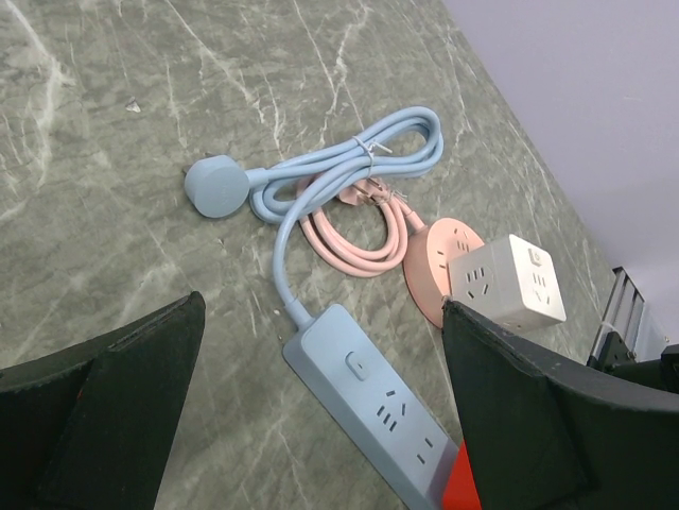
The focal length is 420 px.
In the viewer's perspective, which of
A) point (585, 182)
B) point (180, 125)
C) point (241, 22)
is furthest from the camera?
point (585, 182)

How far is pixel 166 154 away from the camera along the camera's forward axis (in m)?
0.26

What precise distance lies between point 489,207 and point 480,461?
429 mm

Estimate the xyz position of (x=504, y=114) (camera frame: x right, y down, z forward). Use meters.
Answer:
(0.263, -0.226, 0.651)

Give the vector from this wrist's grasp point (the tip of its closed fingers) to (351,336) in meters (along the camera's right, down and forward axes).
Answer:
(0.014, 0.031, 0.110)

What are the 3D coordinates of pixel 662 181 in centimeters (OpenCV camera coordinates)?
(47.9, -11.3, 60.6)

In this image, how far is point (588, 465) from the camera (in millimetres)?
62

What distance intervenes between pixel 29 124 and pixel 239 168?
0.365 ft

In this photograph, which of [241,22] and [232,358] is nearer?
[232,358]

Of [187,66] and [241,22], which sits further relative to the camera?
[241,22]

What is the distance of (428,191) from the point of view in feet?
1.41

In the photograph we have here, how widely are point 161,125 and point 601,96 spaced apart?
63.0cm

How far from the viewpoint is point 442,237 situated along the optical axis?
36.0 centimetres

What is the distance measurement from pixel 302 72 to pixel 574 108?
1.574ft

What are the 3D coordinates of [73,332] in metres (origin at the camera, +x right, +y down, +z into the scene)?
(-0.126, 0.035, 0.196)

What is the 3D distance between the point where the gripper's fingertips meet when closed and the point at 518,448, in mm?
80

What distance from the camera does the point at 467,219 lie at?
45.5 centimetres

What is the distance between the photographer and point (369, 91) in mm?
434

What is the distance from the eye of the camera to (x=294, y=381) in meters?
0.26

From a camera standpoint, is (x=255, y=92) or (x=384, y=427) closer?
(x=384, y=427)

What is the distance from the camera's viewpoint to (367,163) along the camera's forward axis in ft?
0.98

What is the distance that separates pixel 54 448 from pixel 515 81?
763 mm

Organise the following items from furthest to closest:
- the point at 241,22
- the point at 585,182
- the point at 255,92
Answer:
the point at 585,182 → the point at 241,22 → the point at 255,92

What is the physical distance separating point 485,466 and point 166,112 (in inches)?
10.72

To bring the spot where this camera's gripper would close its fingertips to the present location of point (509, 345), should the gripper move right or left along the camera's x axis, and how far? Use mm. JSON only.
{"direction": "right", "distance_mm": 47}

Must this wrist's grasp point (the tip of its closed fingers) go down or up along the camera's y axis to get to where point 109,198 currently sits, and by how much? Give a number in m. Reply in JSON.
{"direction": "up", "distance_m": 0.051}

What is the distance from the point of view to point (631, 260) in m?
0.68
